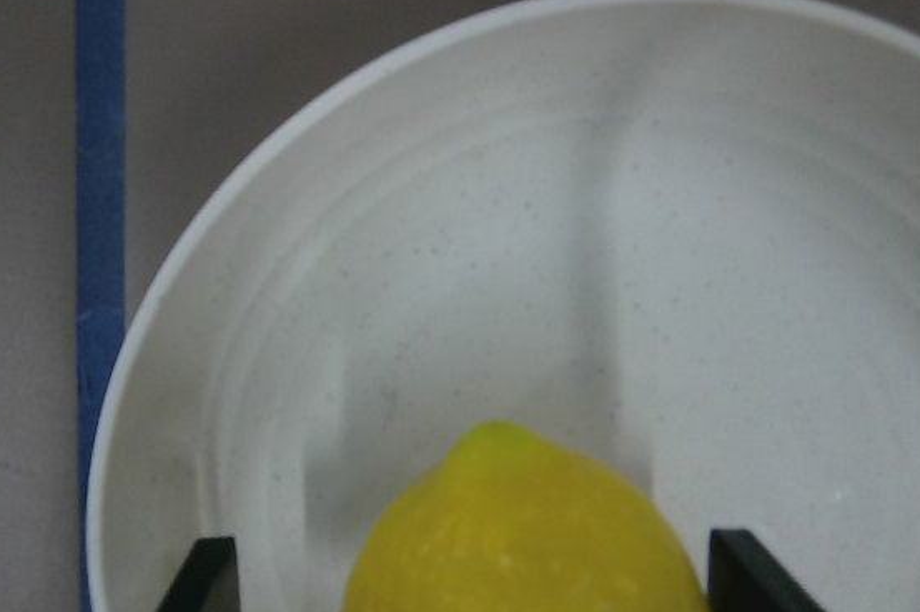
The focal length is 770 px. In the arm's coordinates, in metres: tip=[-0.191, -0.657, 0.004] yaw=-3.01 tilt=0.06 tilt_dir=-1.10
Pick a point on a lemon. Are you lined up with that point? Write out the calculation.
Lemon: at (533, 562)
Spot straight below the gripper: (467, 549)
Offset right in the image ≈ 0.008 m
Offset up in the image ≈ 0.017 m
Image right, in the arm's axes = (cos(yaw), sin(yaw)) = (cos(-3.01), sin(-3.01)) = (-0.991, -0.131)
Image up, in the arm's axes = (-sin(yaw), cos(yaw)) = (0.131, -0.991)
Move = offset right · image right + offset up · image up = 0.008 · (-0.991, -0.131) + 0.017 · (0.131, -0.991) = (-0.006, -0.018) m
Target = tip + move = (-0.191, -0.657) + (-0.006, -0.018) = (-0.197, -0.675) m
Length of the move = √((-0.006)² + (-0.018)²) = 0.019 m
Lined up (within 0.02 m)? 0.019 < 0.02, so yes
